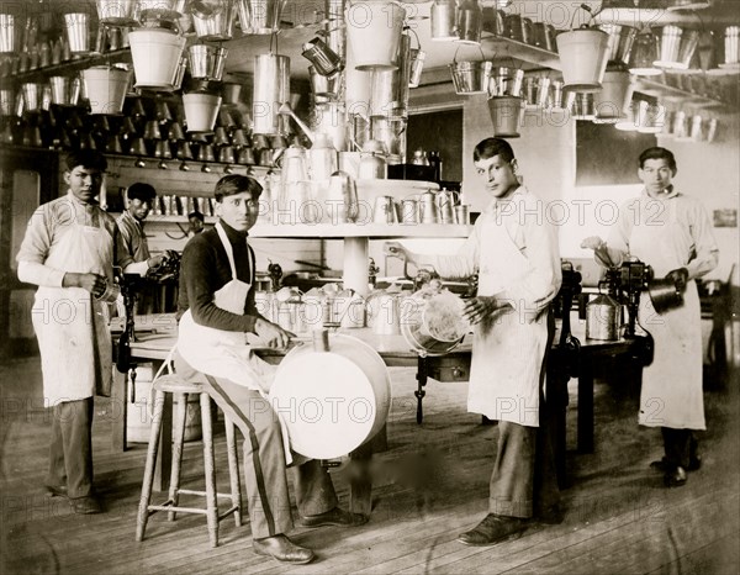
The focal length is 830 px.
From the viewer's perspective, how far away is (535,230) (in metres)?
3.41

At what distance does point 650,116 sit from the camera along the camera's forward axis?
15.3 ft

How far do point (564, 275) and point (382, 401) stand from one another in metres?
1.24

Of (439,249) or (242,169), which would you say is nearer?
(439,249)

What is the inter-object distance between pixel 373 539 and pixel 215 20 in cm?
234

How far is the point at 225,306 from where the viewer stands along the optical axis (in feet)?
11.1

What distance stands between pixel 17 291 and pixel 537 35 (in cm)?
439

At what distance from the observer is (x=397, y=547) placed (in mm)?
3344

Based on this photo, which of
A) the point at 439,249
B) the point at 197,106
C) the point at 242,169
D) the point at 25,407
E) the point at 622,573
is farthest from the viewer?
the point at 242,169

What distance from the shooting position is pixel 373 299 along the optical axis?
4.06 m

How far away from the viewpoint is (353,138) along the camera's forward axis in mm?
4445

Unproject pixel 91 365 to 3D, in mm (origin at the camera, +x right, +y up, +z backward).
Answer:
(-1252, -353, -3744)

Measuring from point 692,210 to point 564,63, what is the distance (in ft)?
3.33

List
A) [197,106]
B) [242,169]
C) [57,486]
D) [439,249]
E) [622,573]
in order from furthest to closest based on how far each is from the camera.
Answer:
1. [242,169]
2. [439,249]
3. [197,106]
4. [57,486]
5. [622,573]

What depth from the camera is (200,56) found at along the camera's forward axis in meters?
4.29

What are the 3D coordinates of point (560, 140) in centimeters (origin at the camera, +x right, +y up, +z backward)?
(208, 161, -906)

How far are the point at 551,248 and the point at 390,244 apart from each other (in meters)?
0.75

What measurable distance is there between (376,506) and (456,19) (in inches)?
87.6

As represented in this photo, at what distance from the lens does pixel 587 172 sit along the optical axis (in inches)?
352

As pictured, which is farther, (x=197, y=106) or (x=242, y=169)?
(x=242, y=169)

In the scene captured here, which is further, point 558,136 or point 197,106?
point 558,136

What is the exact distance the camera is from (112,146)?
8.63 metres

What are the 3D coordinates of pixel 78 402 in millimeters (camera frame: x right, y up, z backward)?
(-1292, -511, -3684)
